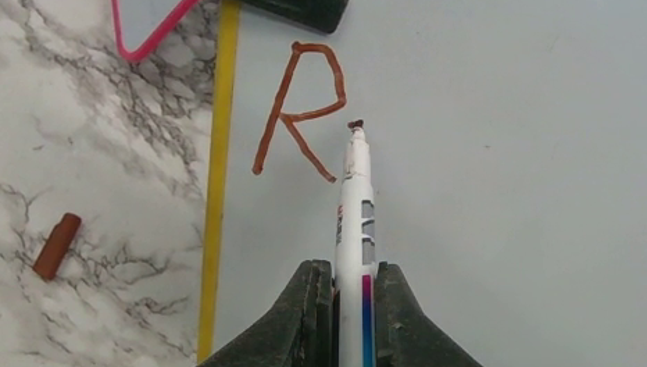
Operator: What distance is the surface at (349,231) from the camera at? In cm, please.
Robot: Approximately 15.0 centimetres
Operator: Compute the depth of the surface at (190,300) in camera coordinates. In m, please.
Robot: Approximately 0.371 metres
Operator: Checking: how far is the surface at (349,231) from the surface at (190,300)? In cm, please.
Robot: Approximately 24.5 centimetres
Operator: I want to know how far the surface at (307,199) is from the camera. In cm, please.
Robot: Approximately 22.5 centimetres
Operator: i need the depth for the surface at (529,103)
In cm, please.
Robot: Approximately 20.2 centimetres
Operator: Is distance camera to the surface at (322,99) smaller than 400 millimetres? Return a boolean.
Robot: True
